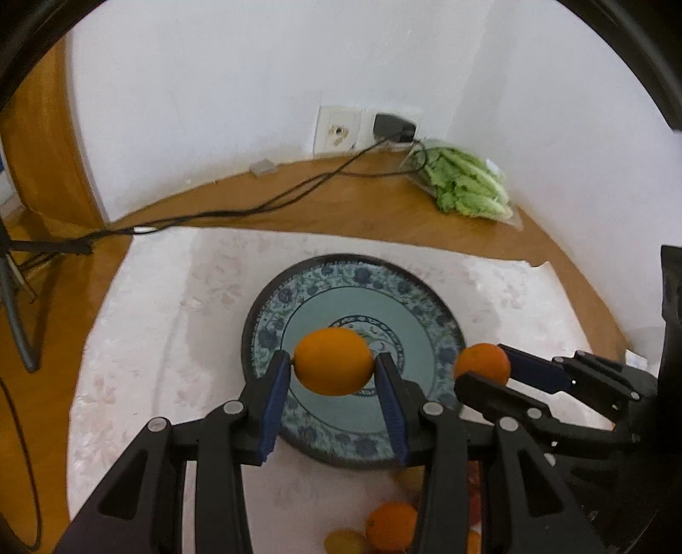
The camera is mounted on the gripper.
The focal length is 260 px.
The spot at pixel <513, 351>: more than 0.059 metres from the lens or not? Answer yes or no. Yes
